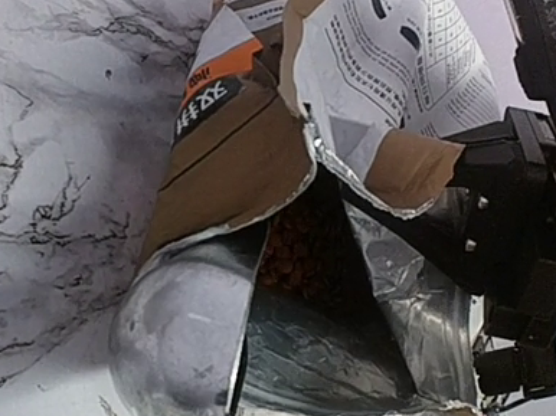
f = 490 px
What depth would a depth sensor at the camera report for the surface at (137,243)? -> About 20.5 cm.
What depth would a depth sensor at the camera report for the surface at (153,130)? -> About 23.5 cm.
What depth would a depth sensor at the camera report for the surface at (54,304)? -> About 16.1 cm.
